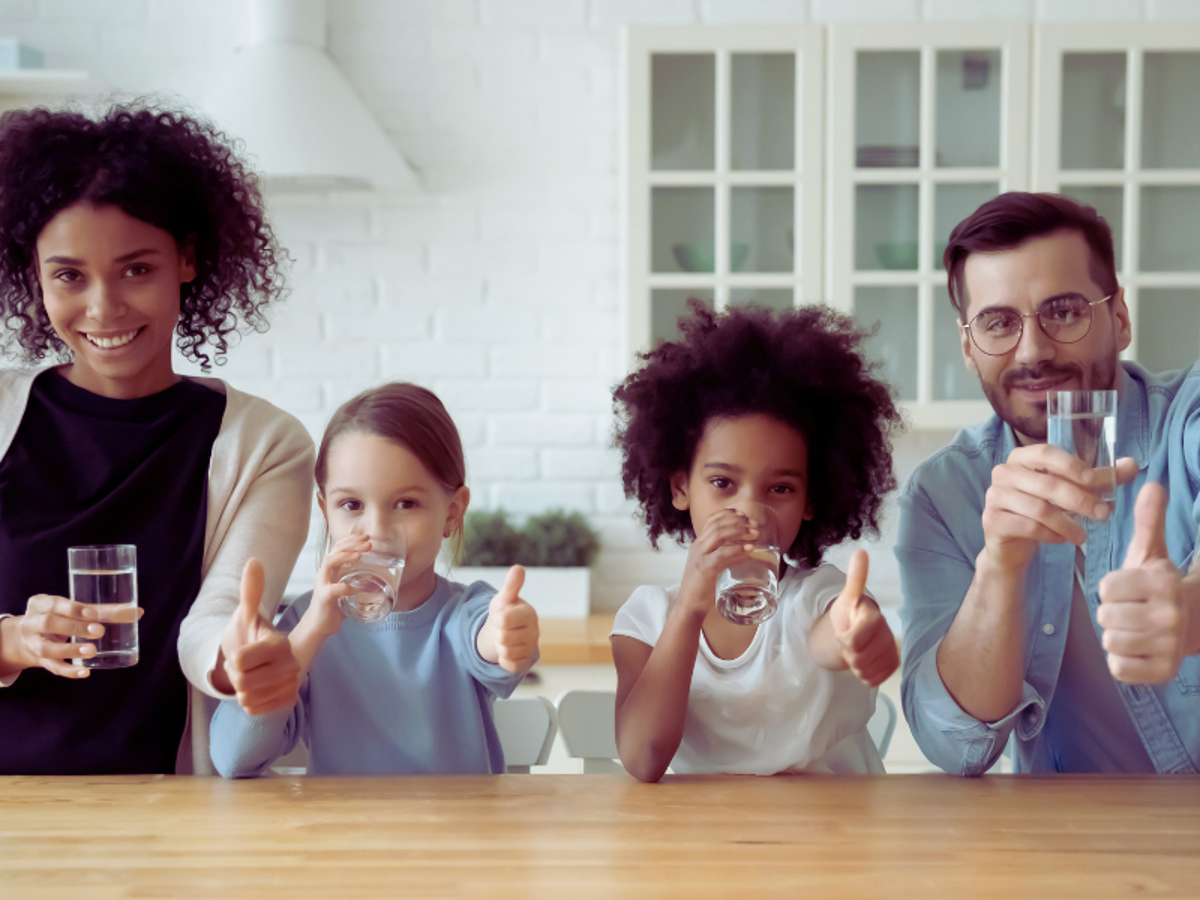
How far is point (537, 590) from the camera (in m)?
3.002
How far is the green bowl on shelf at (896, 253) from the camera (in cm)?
302.1
